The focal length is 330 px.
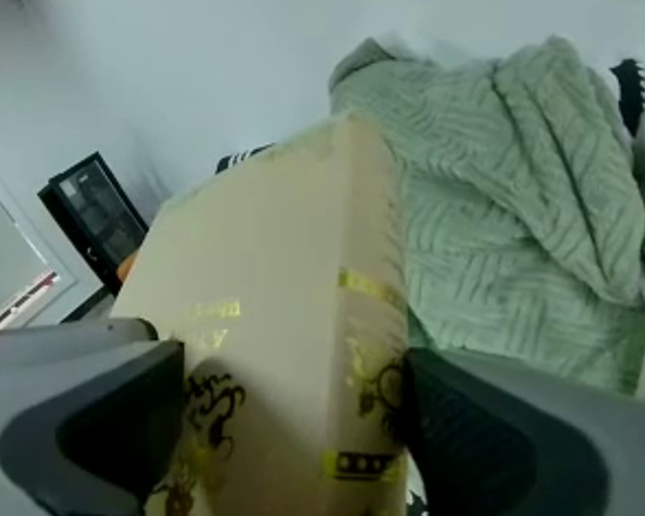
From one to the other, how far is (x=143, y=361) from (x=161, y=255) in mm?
74

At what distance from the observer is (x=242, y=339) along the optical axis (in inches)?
3.91

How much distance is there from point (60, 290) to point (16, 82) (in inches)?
69.83

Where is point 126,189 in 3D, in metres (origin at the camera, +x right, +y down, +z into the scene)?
(-1.641, -0.517, 2.456)

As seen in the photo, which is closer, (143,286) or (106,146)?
(143,286)

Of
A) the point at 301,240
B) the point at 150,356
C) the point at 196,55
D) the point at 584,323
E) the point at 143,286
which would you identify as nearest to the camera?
the point at 150,356

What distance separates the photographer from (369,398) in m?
0.08

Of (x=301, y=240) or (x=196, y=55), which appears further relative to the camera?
(x=196, y=55)

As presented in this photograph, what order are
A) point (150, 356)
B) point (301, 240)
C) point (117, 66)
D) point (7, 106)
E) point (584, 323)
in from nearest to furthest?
point (150, 356) → point (301, 240) → point (584, 323) → point (117, 66) → point (7, 106)

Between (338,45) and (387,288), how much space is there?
0.77 meters

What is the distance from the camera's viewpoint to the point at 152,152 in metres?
1.94

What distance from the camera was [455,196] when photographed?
37.8cm

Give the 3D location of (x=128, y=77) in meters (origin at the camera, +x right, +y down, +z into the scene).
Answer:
(-1.044, -0.928, 1.420)

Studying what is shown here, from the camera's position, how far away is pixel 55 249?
89.73 inches

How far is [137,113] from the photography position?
1.66m

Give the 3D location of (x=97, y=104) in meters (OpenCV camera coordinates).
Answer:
(-1.766, -1.137, 2.062)

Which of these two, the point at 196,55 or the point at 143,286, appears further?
the point at 196,55

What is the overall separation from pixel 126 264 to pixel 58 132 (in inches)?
73.46

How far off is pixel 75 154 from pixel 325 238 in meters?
2.98

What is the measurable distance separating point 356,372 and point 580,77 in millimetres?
386

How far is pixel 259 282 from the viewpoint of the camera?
0.340 feet

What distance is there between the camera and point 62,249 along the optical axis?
7.572ft

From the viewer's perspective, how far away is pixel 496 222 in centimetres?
35.0
